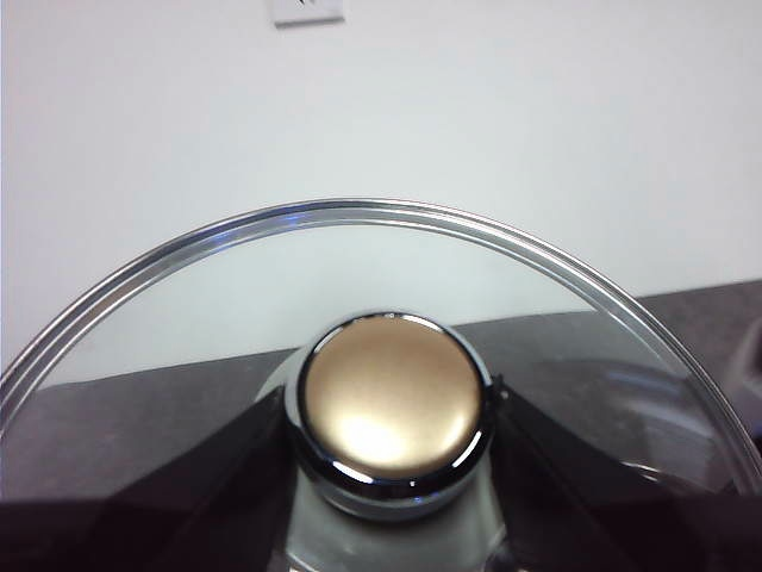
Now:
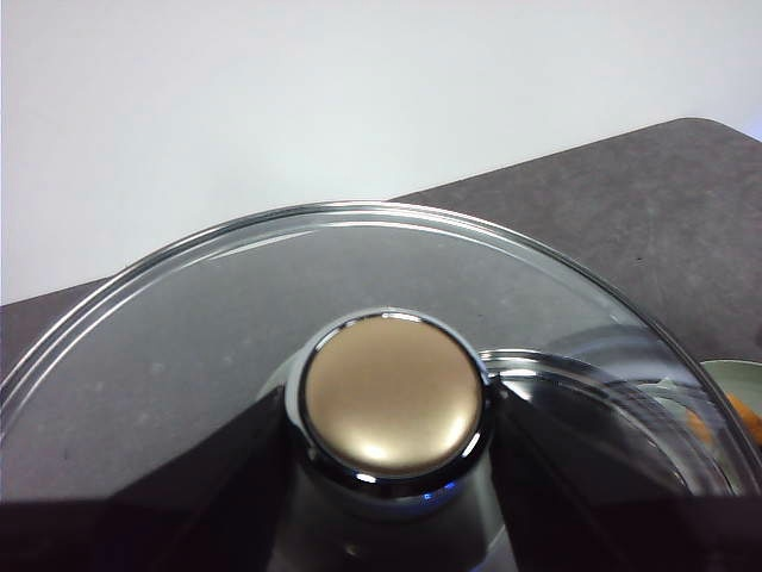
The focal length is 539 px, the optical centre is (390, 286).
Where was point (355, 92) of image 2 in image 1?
[489, 216]
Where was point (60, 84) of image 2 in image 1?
[259, 192]
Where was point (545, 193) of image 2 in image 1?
[664, 324]
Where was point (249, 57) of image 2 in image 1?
[405, 183]
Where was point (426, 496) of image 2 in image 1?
moved
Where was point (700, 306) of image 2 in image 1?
out of view
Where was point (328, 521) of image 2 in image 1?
moved
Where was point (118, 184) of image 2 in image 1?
[284, 273]
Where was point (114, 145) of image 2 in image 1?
[288, 242]
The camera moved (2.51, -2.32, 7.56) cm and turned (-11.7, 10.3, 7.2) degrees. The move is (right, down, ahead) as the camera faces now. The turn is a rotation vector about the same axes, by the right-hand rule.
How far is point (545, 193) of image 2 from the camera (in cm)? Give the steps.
Same point in image 1: (664, 324)
Lens distortion: small
Corrected for the turn = (664, 324) rotated by (11.7, -10.3, -7.2) degrees = (549, 188)
Parallax in y = 188 - 193 = -5 px, too small to triangulate
Estimated depth ≈ 85.4 cm
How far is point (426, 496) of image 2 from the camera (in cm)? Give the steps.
Same point in image 1: it moved, so can't triangulate
Estimated depth ≈ 9.8 cm
